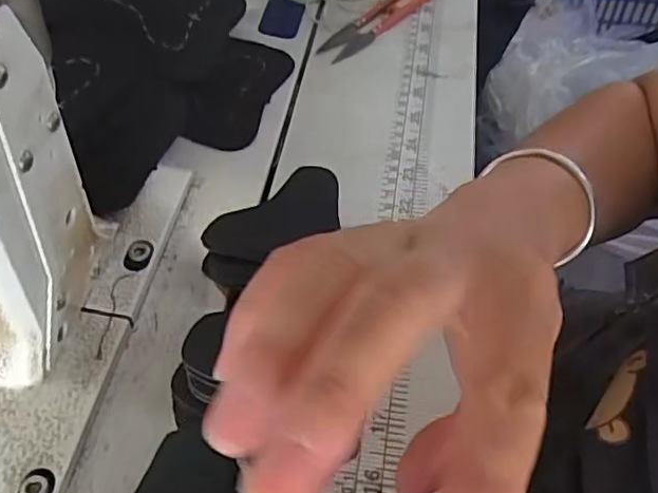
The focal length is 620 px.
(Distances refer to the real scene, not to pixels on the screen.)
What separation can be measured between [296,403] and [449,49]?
1.287 feet

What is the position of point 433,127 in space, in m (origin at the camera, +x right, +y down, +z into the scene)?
(0.067, -0.077, 0.391)

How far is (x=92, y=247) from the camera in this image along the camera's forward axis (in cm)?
28.2

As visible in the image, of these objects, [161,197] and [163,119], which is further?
[163,119]

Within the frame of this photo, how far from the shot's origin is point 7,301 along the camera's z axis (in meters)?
0.230

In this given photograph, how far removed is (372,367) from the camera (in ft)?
0.386

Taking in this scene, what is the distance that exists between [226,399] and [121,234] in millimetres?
202

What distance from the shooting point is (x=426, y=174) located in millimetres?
369

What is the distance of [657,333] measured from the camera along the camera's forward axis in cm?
27.5

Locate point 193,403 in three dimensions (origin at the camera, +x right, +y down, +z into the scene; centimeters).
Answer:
(-5.0, 5.8, 23.2)

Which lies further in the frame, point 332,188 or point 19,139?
point 332,188

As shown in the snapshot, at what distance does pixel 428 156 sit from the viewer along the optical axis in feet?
1.233

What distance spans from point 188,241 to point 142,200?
32mm

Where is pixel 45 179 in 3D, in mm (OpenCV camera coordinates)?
(-100, -24, 223)

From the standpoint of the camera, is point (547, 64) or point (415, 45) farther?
point (547, 64)

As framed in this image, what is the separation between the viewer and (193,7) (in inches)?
14.84

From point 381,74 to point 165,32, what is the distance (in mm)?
148

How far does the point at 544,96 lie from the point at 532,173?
0.932ft

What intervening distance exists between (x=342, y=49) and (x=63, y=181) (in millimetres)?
268

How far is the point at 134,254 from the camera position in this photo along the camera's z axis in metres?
0.304

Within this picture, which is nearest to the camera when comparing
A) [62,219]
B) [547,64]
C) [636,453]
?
[62,219]

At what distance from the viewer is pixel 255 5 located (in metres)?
0.478

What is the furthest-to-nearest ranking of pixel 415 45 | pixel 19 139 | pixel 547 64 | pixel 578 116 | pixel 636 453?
1. pixel 547 64
2. pixel 415 45
3. pixel 578 116
4. pixel 636 453
5. pixel 19 139
